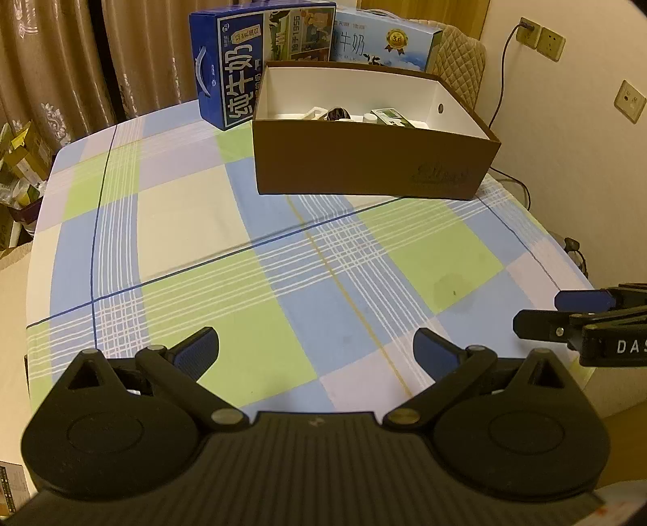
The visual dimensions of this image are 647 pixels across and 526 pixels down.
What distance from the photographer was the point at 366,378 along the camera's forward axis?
27.3cm

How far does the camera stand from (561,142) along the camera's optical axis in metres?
0.63

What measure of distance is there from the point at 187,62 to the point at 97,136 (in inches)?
37.83

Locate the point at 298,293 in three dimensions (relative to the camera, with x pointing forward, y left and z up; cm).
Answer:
(32.9, 2.0, -4.0)

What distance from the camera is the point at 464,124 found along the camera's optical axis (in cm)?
43.9

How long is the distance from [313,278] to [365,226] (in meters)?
0.11

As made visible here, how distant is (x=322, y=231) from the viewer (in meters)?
0.38

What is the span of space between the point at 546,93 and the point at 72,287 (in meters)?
1.19

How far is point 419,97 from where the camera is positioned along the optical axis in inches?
20.89

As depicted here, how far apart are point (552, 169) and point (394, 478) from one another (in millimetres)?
1026

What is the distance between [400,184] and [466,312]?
20.1cm

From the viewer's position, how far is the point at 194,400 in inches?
2.57

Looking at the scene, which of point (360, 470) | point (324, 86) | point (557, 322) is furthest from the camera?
point (324, 86)

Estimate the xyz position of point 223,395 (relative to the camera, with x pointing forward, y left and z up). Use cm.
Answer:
(25.4, 8.7, -13.0)

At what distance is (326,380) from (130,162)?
0.48m

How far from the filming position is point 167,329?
28.9 cm

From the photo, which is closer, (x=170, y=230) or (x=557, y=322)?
(x=557, y=322)

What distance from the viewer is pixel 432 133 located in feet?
1.11

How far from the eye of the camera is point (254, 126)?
0.33 meters

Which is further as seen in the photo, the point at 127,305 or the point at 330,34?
the point at 330,34

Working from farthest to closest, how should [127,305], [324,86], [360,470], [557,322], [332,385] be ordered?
[324,86]
[127,305]
[332,385]
[557,322]
[360,470]

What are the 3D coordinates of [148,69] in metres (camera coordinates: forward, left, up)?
(1.099, 0.822, 0.920)

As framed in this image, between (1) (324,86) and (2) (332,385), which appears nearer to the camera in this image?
(2) (332,385)
